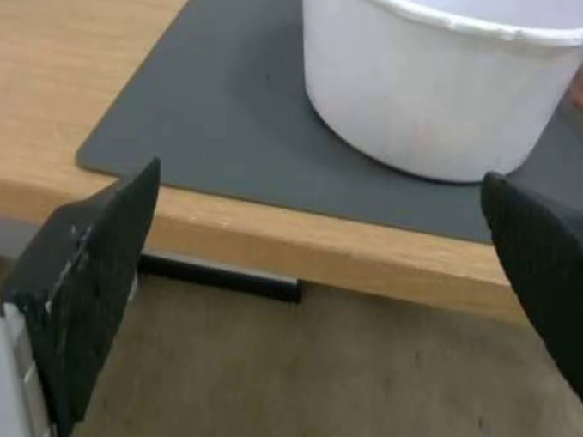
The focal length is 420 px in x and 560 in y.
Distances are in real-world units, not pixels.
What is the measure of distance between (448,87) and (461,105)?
0.047 feet

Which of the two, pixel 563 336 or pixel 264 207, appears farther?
pixel 264 207

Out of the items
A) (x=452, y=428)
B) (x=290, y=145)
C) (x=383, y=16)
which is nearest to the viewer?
(x=383, y=16)

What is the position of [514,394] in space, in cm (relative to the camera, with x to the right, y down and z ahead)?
(59.4, 35.0, 113.0)

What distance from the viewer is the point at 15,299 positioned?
7.6 cm

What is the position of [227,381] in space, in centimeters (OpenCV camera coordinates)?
(-16.0, 30.5, 106.1)

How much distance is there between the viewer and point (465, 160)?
0.920ft

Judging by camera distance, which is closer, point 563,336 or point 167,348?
point 563,336

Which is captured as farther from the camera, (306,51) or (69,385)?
(306,51)

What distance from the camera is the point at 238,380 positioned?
3.503 ft

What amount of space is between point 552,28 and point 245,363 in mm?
935

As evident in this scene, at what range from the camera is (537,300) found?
102 millimetres

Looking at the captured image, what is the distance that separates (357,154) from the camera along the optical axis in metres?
0.301

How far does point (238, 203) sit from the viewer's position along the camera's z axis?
262 millimetres

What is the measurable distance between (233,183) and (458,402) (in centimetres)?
101.4

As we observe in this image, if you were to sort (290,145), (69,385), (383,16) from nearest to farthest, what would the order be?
(69,385)
(383,16)
(290,145)

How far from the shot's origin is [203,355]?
110.4 centimetres

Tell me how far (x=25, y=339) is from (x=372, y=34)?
21.9 cm

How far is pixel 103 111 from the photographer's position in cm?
30.9

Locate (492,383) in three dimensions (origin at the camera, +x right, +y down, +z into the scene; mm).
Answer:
(541, 332, 1143)

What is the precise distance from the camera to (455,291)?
0.258 m

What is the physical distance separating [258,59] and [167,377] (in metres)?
0.829
